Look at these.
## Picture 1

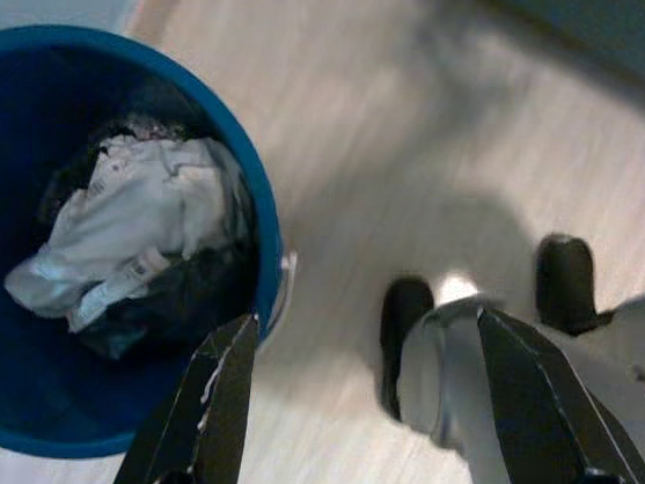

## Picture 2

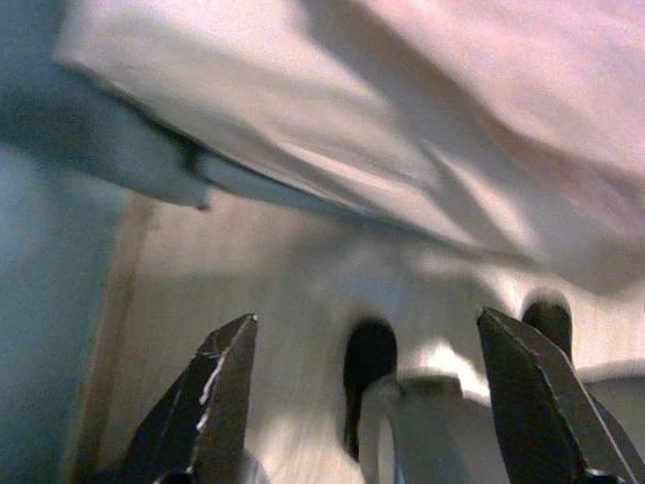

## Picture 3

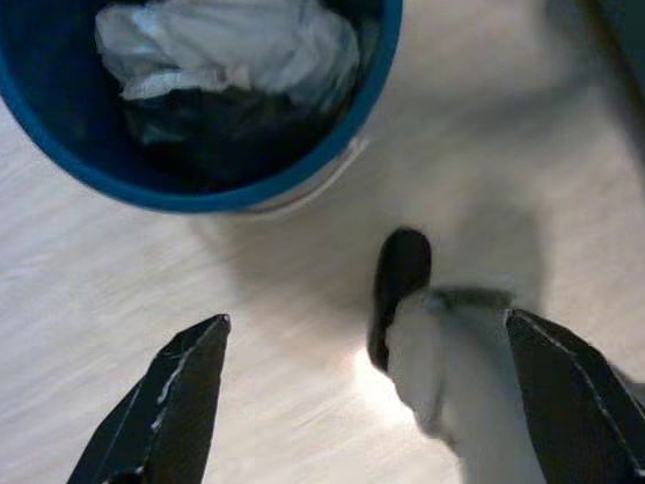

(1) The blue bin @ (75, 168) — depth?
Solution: 13.9 inches.
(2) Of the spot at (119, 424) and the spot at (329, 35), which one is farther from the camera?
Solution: The spot at (329, 35).
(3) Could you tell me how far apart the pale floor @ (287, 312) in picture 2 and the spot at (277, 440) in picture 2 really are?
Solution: 7.0 inches.
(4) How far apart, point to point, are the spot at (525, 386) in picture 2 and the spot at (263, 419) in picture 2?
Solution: 24.0 inches.
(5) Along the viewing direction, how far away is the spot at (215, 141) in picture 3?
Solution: 18.7 inches.
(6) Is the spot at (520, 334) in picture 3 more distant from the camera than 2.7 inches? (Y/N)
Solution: Y.
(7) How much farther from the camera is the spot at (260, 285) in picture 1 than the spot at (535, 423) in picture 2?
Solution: 10.6 inches.
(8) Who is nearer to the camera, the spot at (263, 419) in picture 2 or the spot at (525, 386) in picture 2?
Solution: The spot at (525, 386) in picture 2.
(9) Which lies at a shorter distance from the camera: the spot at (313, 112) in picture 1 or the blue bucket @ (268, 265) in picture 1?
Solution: The blue bucket @ (268, 265) in picture 1.
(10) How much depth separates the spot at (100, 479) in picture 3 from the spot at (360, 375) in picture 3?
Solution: 23.2 inches.
